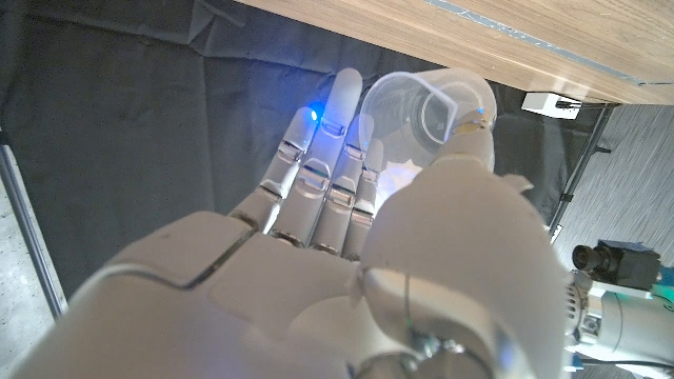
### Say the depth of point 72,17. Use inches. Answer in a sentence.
Point 72,17 lies at roughly 16.7 in from the camera.

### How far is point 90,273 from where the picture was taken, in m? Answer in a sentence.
The camera is separated from point 90,273 by 0.601 m.

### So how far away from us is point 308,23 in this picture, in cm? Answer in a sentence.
Point 308,23 lies at roughly 50.0 cm from the camera.

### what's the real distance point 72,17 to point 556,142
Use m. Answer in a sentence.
Going straight from point 72,17 to point 556,142 covers 1.225 m.

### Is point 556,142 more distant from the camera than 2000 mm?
no

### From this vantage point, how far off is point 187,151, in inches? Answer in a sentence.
The estimated depth of point 187,151 from the camera is 21.3 in.

